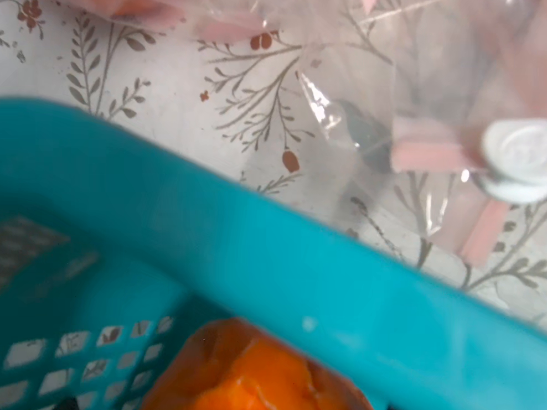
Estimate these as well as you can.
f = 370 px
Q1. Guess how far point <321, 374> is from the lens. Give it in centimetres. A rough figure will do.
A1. 10cm

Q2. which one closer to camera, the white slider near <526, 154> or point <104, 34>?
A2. The white slider near <526, 154>

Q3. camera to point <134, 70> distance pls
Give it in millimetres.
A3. 158mm

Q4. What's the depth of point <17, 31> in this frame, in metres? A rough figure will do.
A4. 0.17m

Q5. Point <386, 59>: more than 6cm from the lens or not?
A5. Yes

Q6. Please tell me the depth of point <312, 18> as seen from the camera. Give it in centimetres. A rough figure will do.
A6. 15cm

